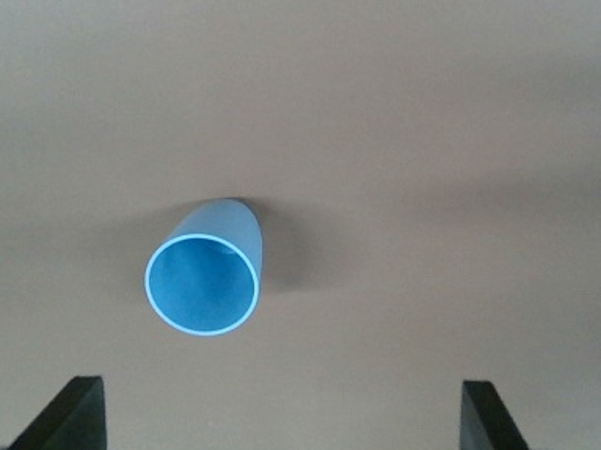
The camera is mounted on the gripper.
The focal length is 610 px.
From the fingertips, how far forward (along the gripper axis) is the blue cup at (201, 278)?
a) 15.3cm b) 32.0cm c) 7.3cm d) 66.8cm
b
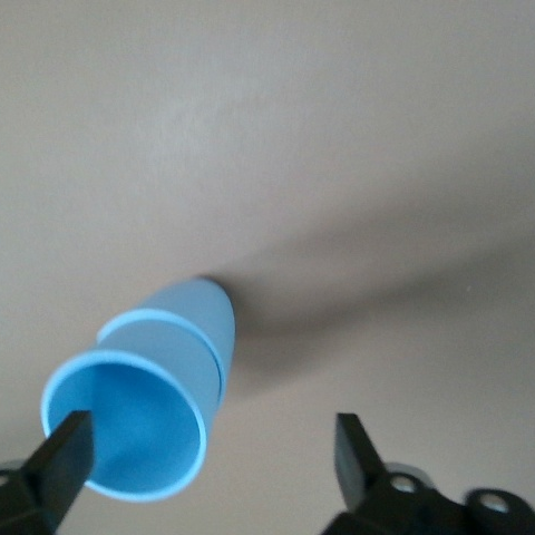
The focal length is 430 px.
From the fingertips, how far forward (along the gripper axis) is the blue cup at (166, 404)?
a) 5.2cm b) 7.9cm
a
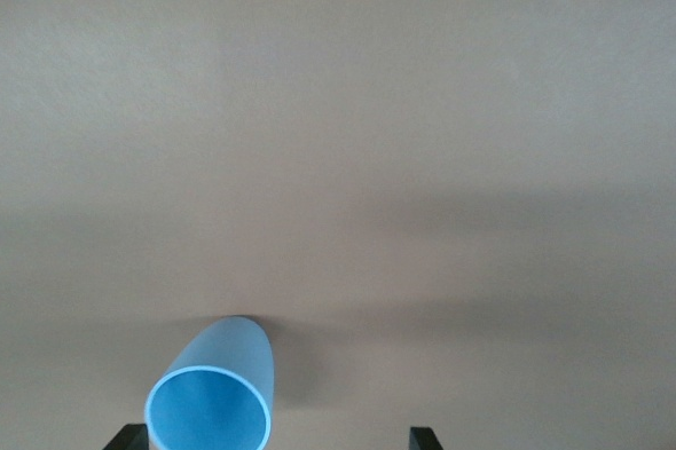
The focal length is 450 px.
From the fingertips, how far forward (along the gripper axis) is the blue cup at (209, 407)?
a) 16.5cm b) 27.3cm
a
